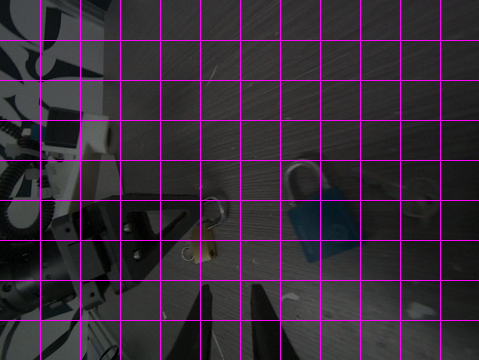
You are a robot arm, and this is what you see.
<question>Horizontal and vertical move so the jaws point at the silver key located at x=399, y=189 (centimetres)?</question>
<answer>right by 9.3, then up by 3.0</answer>
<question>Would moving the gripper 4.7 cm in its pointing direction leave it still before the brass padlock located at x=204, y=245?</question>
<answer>yes</answer>
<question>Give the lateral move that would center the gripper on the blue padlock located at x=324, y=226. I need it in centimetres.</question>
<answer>right by 5.8</answer>
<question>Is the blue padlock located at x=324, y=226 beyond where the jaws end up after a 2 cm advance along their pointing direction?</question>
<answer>yes</answer>
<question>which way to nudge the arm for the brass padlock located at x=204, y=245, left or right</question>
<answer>left</answer>
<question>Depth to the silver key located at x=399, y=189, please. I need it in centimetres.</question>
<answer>11.4</answer>
